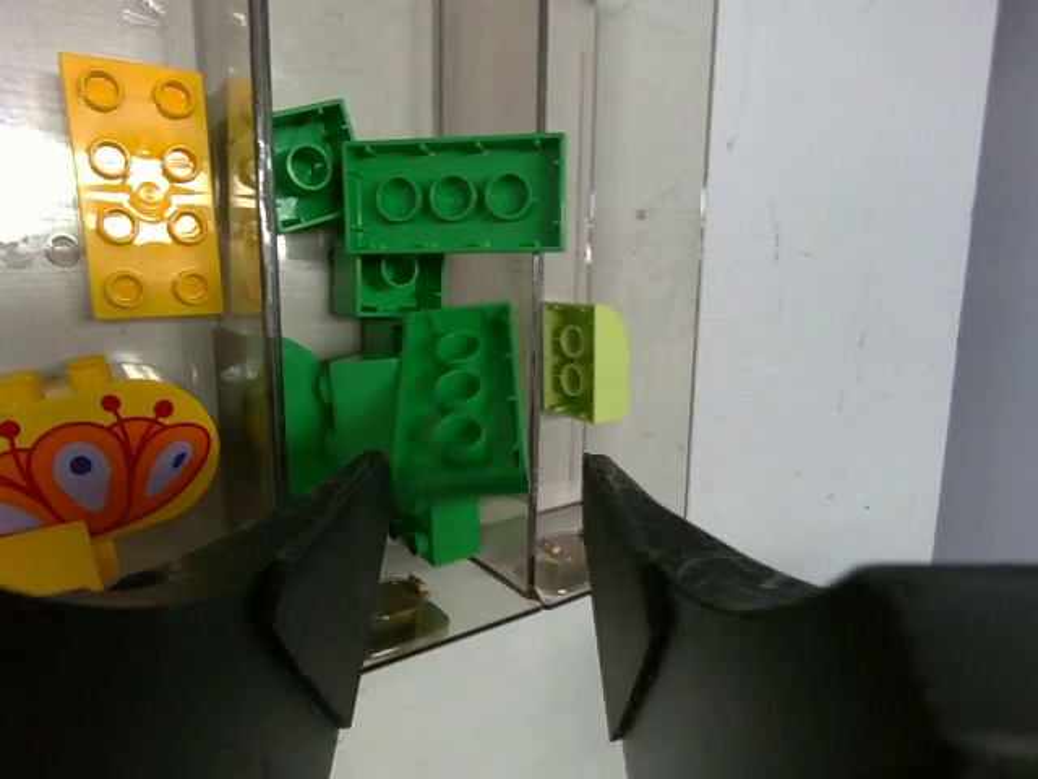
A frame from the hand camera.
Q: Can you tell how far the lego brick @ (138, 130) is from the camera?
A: 159mm
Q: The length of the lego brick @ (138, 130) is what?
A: 62mm
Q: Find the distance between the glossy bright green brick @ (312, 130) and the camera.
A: 185mm
